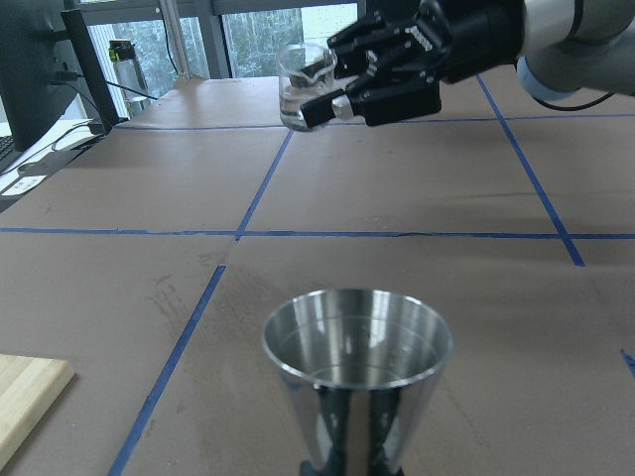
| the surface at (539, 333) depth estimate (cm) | 41.7 |
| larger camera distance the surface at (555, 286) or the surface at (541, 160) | surface at (541, 160) |
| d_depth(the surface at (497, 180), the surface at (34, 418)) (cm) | 29.0 |
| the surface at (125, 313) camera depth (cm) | 48.9 |
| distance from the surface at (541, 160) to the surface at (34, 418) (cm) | 71.6 |
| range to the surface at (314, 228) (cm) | 59.9 |
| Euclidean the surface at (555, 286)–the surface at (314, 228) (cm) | 28.6 |
